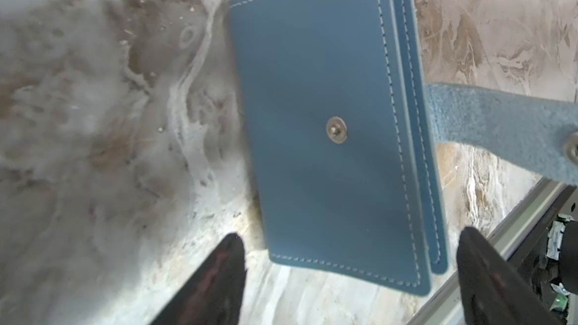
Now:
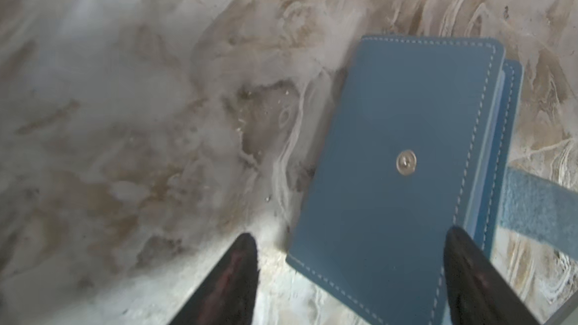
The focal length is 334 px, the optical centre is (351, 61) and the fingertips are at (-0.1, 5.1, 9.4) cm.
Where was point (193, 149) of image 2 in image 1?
[57, 57]
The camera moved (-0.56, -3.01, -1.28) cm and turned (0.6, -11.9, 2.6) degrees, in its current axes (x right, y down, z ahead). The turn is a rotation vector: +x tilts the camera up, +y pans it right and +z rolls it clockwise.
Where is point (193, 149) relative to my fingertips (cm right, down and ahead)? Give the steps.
Match in image 1: (57, 57)
Lens distortion: small
Without the rotation = (57, 57) rotated by (-0.6, 11.9, -2.6) degrees = (163, 71)
Shift in y = 71 − 149 = -78 px
Pixels from centre = 71 − 61 = 10 px
Depth = (focal length × move down − pixels from centre × move ahead) / shift = (334 × (-3.01) − 10 × (-1.28)) / (-78) = (-1005.34 − (-12.8)) / (-78) = -992.54 / (-78) = 12.7 cm
Right of the camera ≈ -6.0 cm
Down from the camera ≈ 3.1 cm
Offset = (right, down, depth) − fingertips = (-6.0, 3.1, 12.7) − (-0.1, 5.1, 9.4) = (-5.9, -2.0, 3.3) cm
Between the fingers? no
